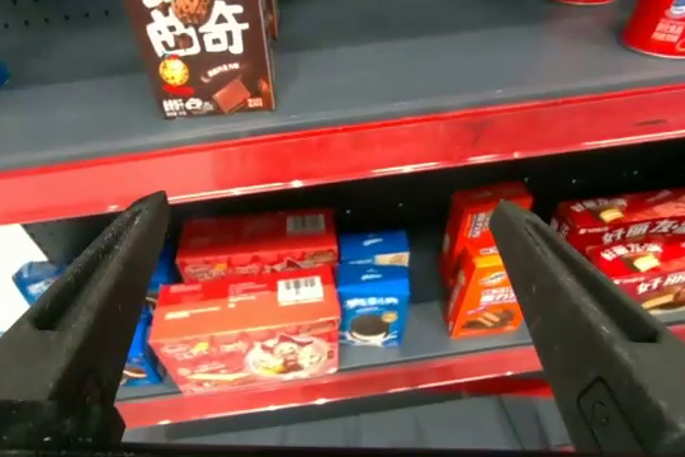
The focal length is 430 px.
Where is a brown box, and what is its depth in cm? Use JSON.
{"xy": [202, 37], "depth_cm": 28.3}
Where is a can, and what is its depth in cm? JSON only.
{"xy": [665, 26], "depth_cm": 33.3}
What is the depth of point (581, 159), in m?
0.74
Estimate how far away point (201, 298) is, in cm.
54.5
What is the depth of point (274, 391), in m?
0.62
